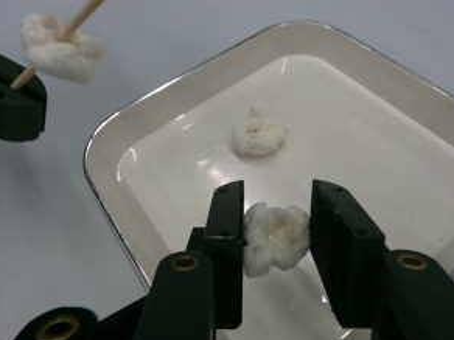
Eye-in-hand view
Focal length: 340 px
With x increasing to the right across the image, is the x-coordinate of the loose puff at (257, 135) greater than that of the skewered puff at (61, 47)?

yes

In a selfie-style mirrored version of this photo, is the tray at (98, 159) on the left side?

no

Were this image turned on its side counterclockwise, would the held puff at (274, 236) be shown above or below the skewered puff at (61, 47)?

above

